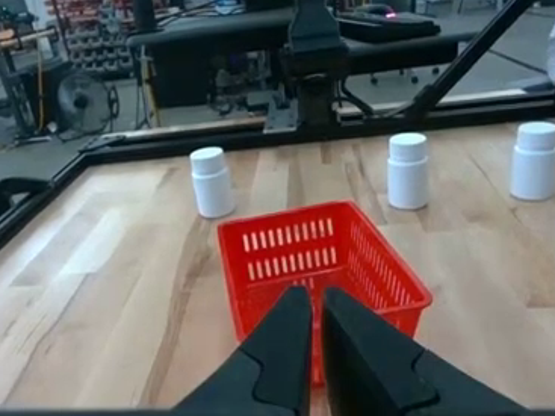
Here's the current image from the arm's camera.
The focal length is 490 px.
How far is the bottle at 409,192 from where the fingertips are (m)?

0.424

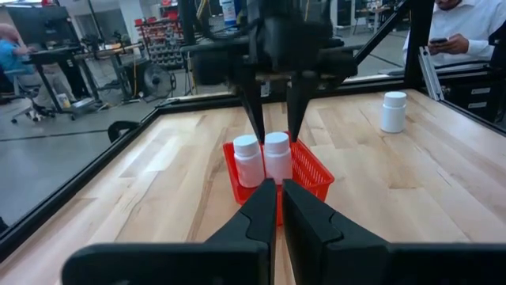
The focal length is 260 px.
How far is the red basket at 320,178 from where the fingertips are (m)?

0.221

